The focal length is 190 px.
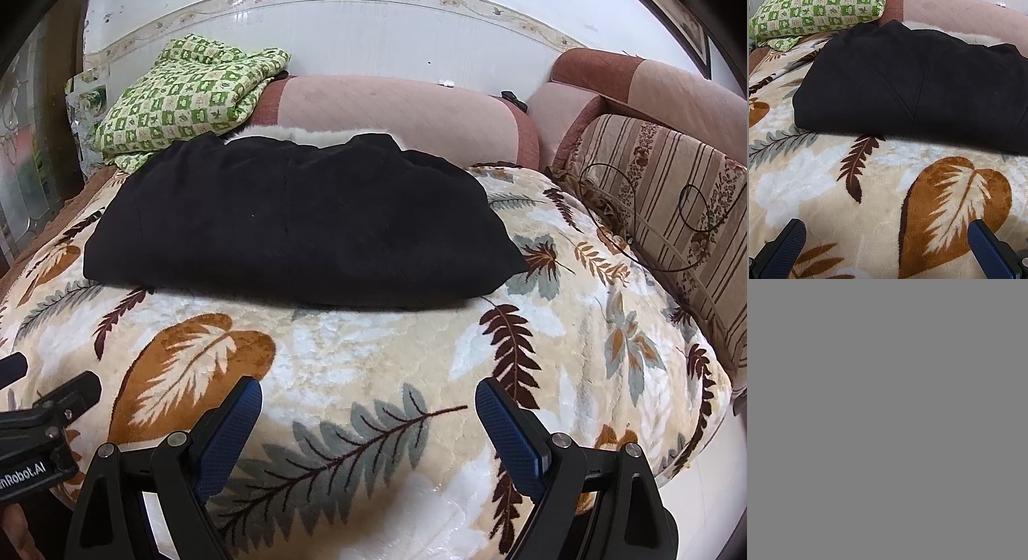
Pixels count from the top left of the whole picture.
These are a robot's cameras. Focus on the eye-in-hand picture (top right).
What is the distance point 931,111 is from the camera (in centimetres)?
21.2

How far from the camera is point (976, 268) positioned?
13.4cm

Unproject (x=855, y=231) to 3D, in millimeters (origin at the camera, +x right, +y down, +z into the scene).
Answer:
(-31, 85, 164)

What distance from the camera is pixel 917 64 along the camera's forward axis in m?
0.22

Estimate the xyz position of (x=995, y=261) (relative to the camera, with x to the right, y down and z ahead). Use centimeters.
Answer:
(5.0, 5.4, 6.6)

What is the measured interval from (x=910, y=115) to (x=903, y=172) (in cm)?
6.5

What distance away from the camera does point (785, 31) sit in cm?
54.0

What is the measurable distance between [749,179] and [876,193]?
16.6 centimetres

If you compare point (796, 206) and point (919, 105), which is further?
point (919, 105)

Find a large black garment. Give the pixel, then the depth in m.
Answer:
[929,87], 0.212 m

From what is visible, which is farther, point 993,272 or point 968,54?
point 968,54

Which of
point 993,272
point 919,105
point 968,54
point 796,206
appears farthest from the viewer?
point 968,54

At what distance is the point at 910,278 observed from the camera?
13.5 centimetres

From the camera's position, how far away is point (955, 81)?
0.21 m

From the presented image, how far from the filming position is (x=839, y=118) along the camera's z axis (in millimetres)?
239

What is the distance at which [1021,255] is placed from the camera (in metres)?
0.14

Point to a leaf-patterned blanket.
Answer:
[832, 182]

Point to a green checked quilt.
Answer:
(822, 2)

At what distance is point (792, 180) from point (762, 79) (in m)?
0.41
